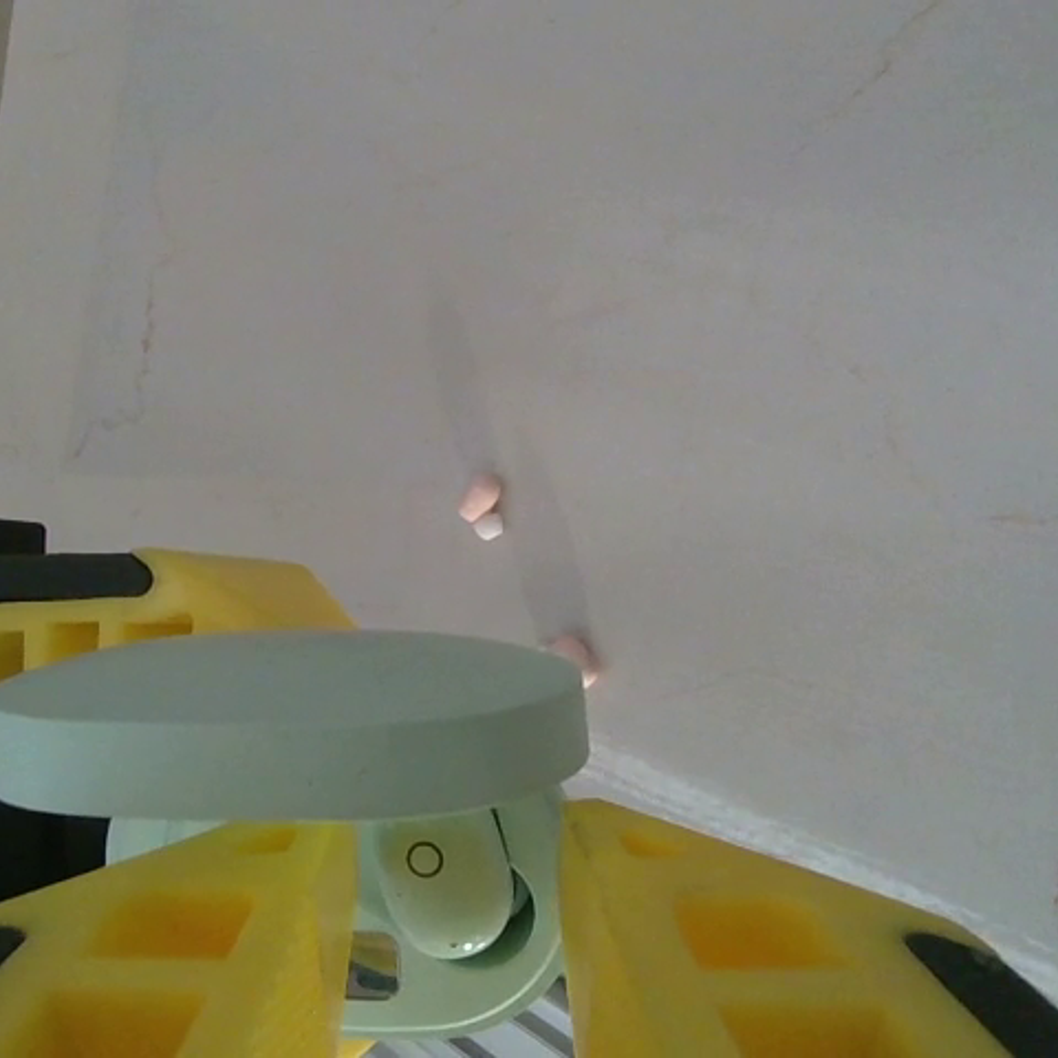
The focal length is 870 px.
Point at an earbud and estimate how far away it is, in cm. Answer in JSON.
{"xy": [446, 876], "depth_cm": 9.8}
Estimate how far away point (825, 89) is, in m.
0.290
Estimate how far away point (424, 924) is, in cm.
9.8
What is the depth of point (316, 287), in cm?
42.2
